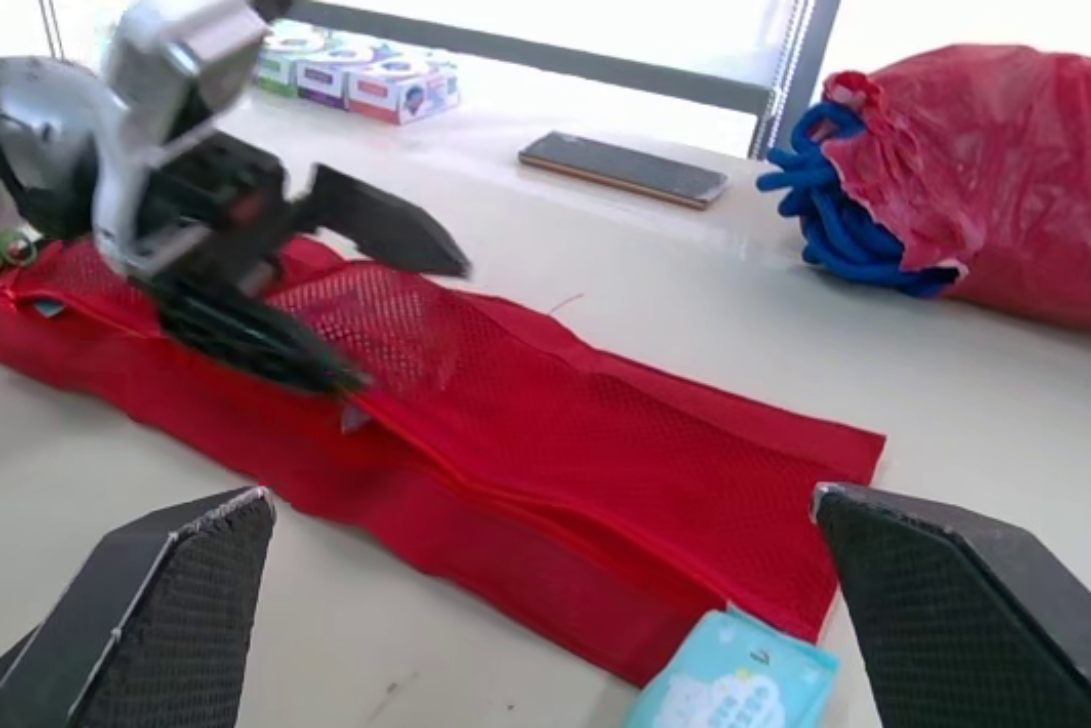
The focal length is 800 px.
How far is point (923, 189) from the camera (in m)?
0.444
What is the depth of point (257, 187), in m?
0.277
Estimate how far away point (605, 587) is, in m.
0.276
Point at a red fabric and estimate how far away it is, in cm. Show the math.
Position in the image: (981, 152)
Endpoints: (967, 46), (967, 298)
Size in pixels = 298 - 46 = 252 px
Actual size ≈ 14.8 cm
Depth = focal length · actual size / size in pixels = 800 · 14.8 / 252 = 47.0 cm
